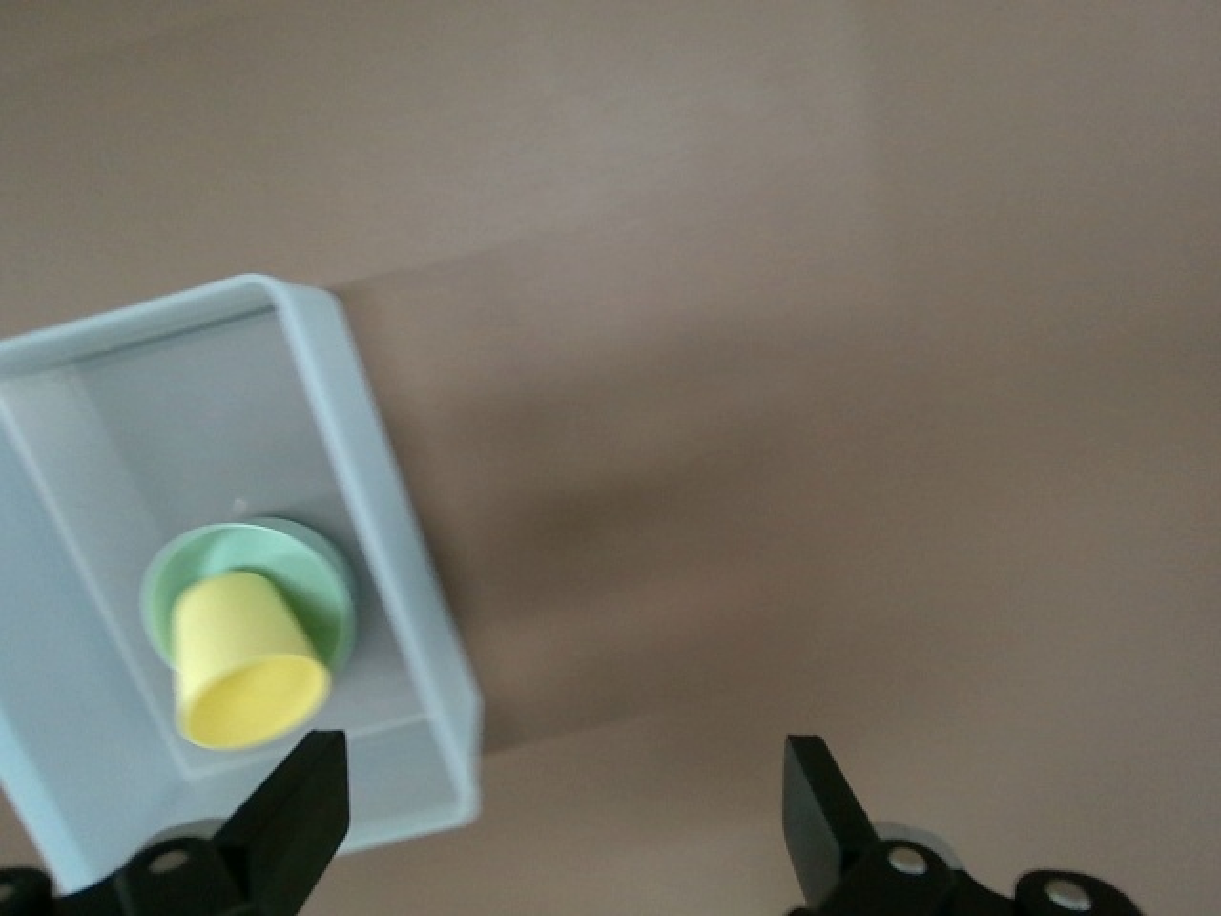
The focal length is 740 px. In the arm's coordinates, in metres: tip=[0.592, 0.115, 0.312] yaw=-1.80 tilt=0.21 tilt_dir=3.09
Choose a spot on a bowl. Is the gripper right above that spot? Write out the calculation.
Bowl: at (292, 565)
Going straight down, the gripper lands at: (580, 416)
Error right in the picture: about -0.186 m
Error up in the picture: about -0.087 m
Picture right, in the arm's axes = (cos(yaw), sin(yaw)) = (cos(-1.80), sin(-1.80)) = (-0.227, -0.974)
Picture up, in the arm's axes = (-sin(yaw), cos(yaw)) = (0.974, -0.227)
Move = error right * picture right + error up * picture up = -0.186 * (-0.227, -0.974) + (-0.087) * (0.974, -0.227) = (-0.043, 0.201) m
Target = tip + move = (0.592, 0.115) + (-0.043, 0.201) = (0.549, 0.316) m
Length of the move = sqrt((-0.043)^2 + 0.201^2) = 0.206 m
Lined up (within 0.02 m)? 0.206 >= 0.02, so no
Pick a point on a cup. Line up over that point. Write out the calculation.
Cup: at (239, 659)
Going straight down, the gripper lands at: (580, 416)
Error right in the picture: about -0.185 m
Error up in the picture: about -0.102 m
Picture right, in the arm's axes = (cos(yaw), sin(yaw)) = (cos(-1.80), sin(-1.80)) = (-0.227, -0.974)
Picture up, in the arm's axes = (-sin(yaw), cos(yaw)) = (0.974, -0.227)
Move = error right * picture right + error up * picture up = -0.185 * (-0.227, -0.974) + (-0.102) * (0.974, -0.227) = (-0.057, 0.203) m
Target = tip + move = (0.592, 0.115) + (-0.057, 0.203) = (0.535, 0.318) m
Length of the move = sqrt((-0.057)^2 + 0.203^2) = 0.211 m
Lined up before the move (within 0.02 m)? 0.211 >= 0.02, so no
